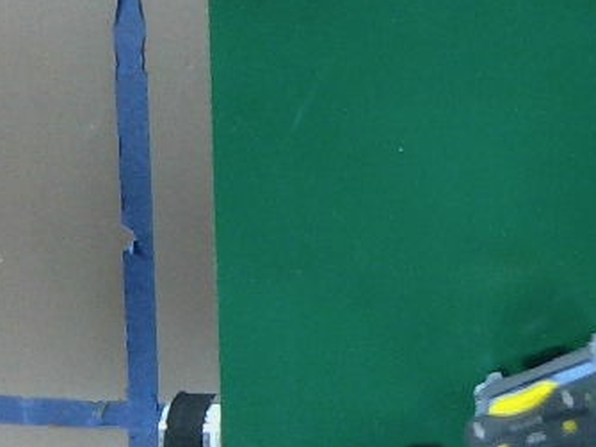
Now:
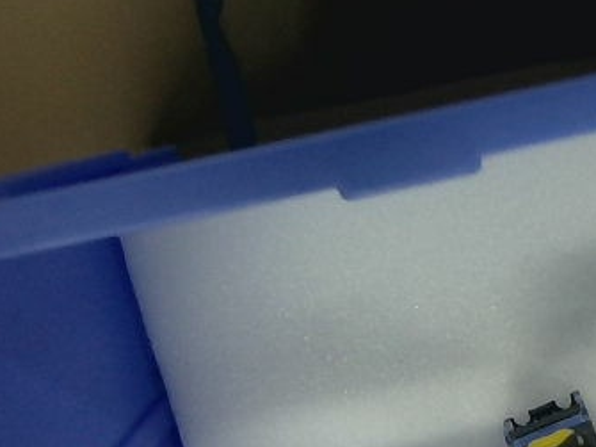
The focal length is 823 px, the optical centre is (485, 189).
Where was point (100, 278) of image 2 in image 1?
out of view
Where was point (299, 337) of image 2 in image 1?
out of view
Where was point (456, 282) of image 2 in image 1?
out of view
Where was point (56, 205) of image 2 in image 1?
out of view
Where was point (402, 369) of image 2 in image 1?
out of view
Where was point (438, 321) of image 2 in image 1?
out of view
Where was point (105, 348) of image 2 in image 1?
out of view
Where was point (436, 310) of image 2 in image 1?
out of view
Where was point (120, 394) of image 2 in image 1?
out of view
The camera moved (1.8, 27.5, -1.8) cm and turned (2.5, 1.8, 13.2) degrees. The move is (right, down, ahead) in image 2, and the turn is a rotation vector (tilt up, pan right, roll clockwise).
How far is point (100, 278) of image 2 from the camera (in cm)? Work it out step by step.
In image 1: out of view, so can't triangulate
Depth by eye ≈ 26.6 cm
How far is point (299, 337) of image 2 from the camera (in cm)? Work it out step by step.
In image 1: out of view, so can't triangulate
Depth by eye ≈ 29.3 cm
